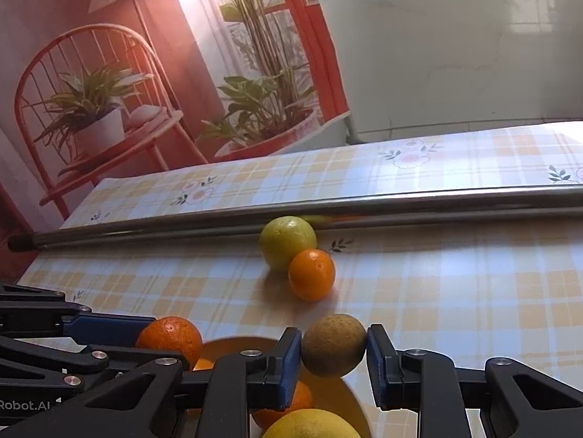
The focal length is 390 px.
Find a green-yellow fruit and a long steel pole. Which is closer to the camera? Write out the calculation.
Green-yellow fruit: pixel (286, 235), depth ≈ 30.3 cm
Long steel pole: pixel (559, 203), depth ≈ 26.7 cm
Comparison: 26.7 < 30.3
Answer: long steel pole
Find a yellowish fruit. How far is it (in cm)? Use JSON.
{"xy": [332, 352], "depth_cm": 12.6}
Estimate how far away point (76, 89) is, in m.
0.745
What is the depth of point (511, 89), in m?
1.203
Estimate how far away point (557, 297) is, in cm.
23.3
